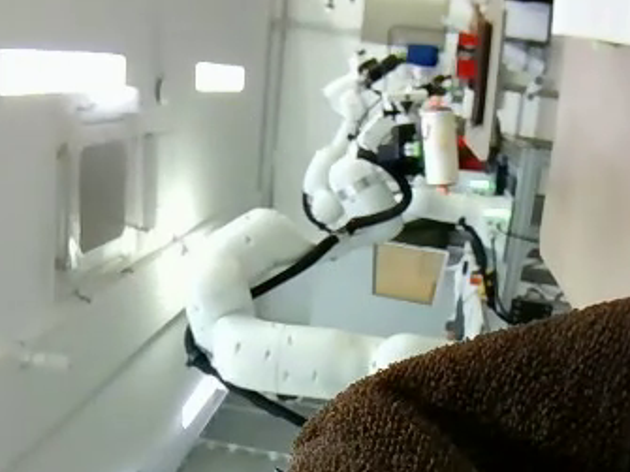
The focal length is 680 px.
**I need the depth offset of pixel (424, 279) relative to pixel (49, 209), please. [m]**
0.66 m

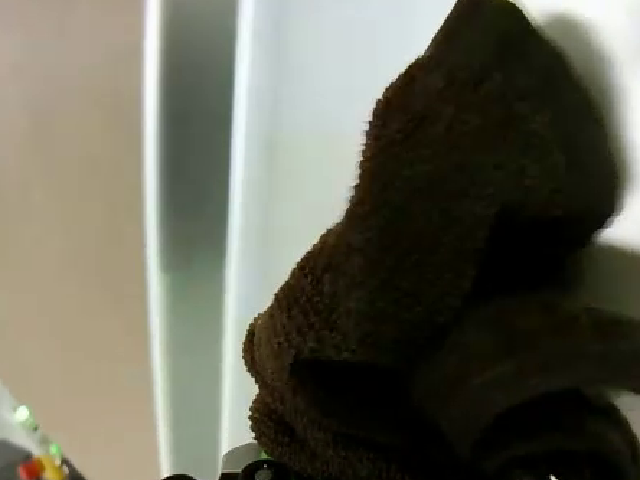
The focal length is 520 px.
**I need the depth offset of pixel (329, 216) relative to the cloth at (459, 291), please. [m]**
0.06 m

